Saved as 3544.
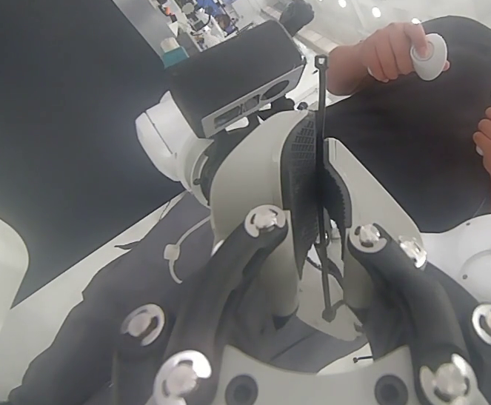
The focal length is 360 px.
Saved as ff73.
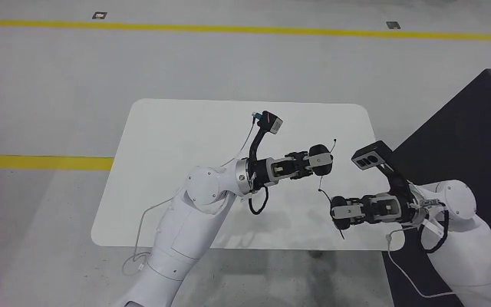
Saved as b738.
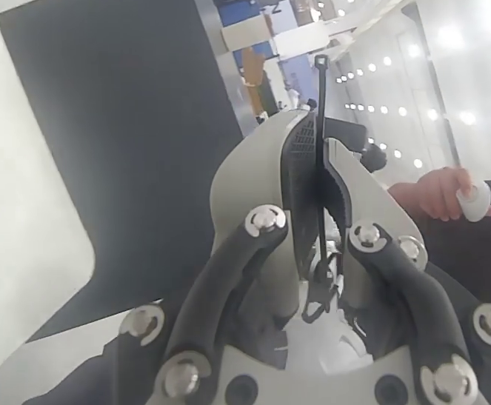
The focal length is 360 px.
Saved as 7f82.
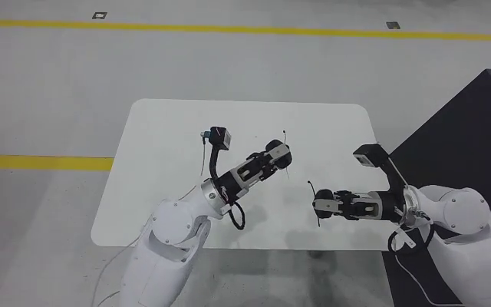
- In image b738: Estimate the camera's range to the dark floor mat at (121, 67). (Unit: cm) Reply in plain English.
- Relative to the camera, the dark floor mat at (121, 67) sits at a depth of 79.8 cm.
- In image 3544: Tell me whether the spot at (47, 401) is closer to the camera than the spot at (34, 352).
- Yes
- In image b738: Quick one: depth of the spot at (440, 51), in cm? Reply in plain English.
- Measured from the camera, the spot at (440, 51) is 546.9 cm away.
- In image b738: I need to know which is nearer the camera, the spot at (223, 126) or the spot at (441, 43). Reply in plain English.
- From the camera's viewpoint, the closer of the spot at (223, 126) and the spot at (441, 43) is the spot at (223, 126).
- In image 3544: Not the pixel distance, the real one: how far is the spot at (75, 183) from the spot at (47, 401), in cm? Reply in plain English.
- Measured in 3D, the distance from the spot at (75, 183) to the spot at (47, 401) is 51.7 cm.
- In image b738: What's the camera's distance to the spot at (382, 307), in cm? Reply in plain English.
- The depth of the spot at (382, 307) is 8.2 cm.
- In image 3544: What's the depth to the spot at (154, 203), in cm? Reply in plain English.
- Relative to the camera, the spot at (154, 203) sits at a depth of 86.2 cm.
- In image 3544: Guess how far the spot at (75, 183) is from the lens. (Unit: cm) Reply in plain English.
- The z-distance from the camera to the spot at (75, 183) is 79.5 cm.
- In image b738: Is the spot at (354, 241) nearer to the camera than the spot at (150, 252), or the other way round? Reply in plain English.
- Between the spot at (150, 252) and the spot at (354, 241), the one that comes first in depth is the spot at (354, 241).
